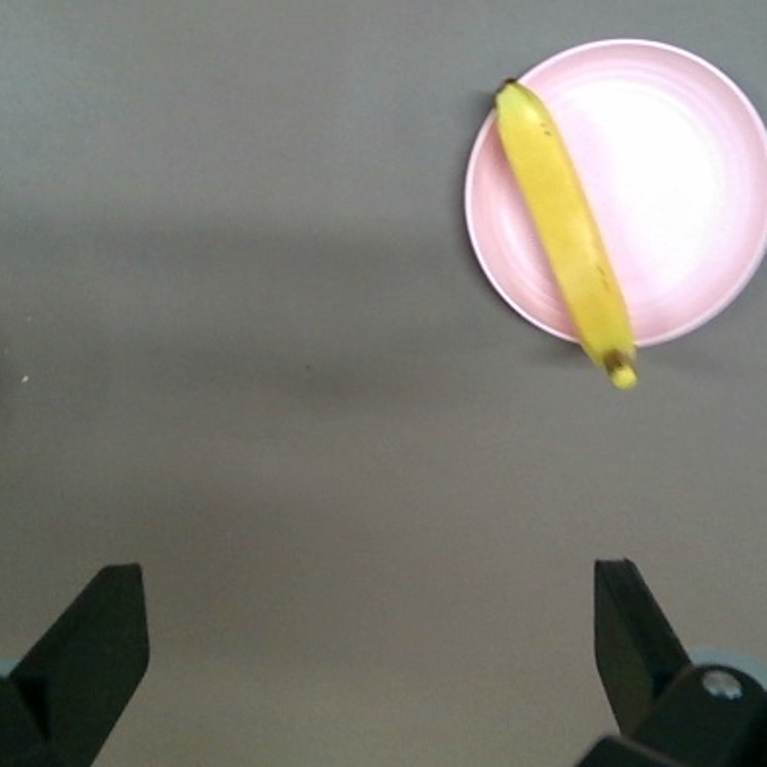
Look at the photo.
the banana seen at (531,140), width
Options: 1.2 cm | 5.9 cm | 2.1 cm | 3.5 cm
3.5 cm
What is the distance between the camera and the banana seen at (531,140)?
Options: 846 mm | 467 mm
467 mm
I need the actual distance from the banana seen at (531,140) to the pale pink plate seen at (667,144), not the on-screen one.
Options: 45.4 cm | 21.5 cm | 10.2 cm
10.2 cm
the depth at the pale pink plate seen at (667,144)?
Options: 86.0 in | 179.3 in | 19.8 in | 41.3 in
19.8 in
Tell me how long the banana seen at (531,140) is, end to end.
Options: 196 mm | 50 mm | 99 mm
196 mm
